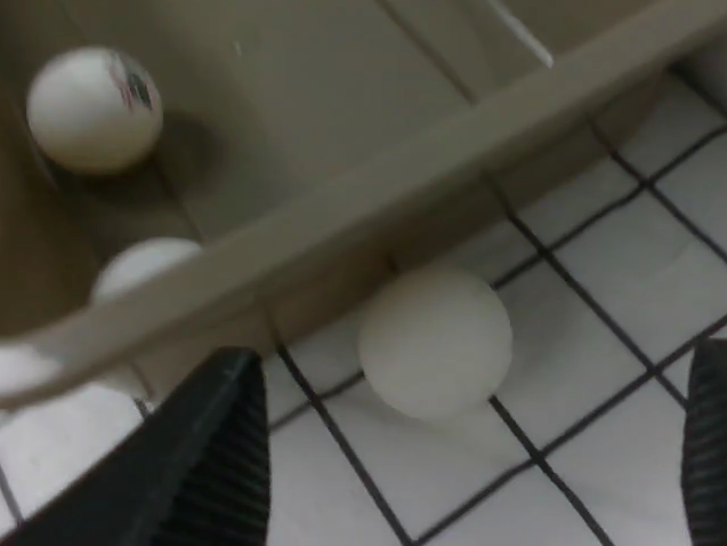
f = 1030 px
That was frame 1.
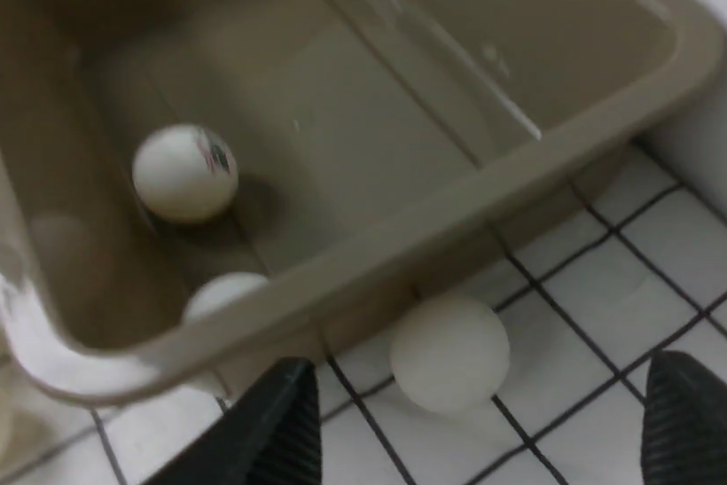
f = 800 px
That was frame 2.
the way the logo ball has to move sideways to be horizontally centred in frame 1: right.
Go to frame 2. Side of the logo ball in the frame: left.
